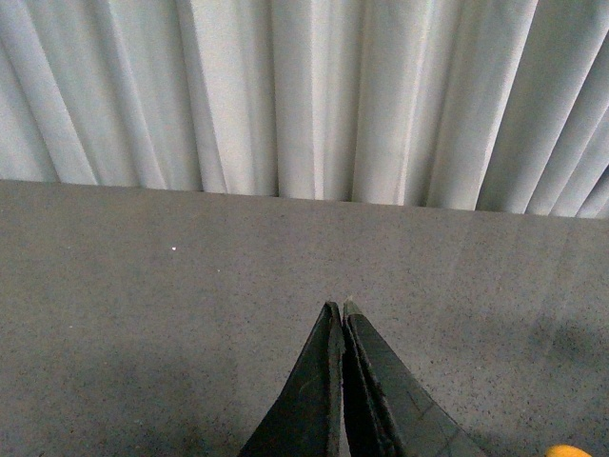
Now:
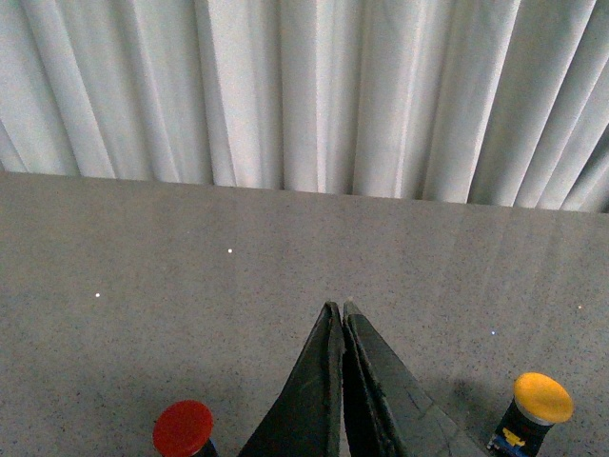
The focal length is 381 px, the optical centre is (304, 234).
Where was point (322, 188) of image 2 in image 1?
[319, 196]
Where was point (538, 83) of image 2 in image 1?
[556, 81]
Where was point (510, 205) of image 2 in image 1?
[522, 212]
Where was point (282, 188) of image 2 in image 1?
[276, 194]
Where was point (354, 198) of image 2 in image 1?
[354, 205]
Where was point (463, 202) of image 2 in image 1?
[472, 209]
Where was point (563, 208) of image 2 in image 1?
[579, 215]
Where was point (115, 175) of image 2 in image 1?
[97, 182]
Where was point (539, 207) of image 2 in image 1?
[553, 214]
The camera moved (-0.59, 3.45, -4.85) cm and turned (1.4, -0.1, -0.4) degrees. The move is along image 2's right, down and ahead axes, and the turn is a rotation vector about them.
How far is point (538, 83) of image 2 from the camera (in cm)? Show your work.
Same point in image 1: (556, 81)
Lens distortion: small
Corrected for the turn = (556, 81) rotated by (-1.4, 0.1, 0.4) degrees = (556, 93)
Shift in x = 556 − 538 = 18 px
Pixels from centre = 556 − 304 = 252 px
Depth = (focal length × move right − pixels from centre × move ahead) ÷ shift = (381 × (-0.59) − 252 × (-4.85)) ÷ 18 = (-224.79 − (-1222.2)) ÷ 18 = 997.41 ÷ 18 = 55.4 cm
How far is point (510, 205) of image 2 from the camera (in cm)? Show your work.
Same point in image 1: (522, 212)
Lens distortion: small
Corrected for the turn = (522, 212) rotated by (-1.4, 0.1, 0.4) degrees = (523, 223)
Shift in y = 223 − 205 = 18 px
Pixels from centre = 223 − 234 = -11 px
Depth = (focal length × move down − pixels from centre × move ahead) ÷ shift = (381 × 3.45 − (-11) × (-4.85)) ÷ 18 = (1314.45 − 53.35) ÷ 18 = 1261.1 ÷ 18 = 70.1 cm
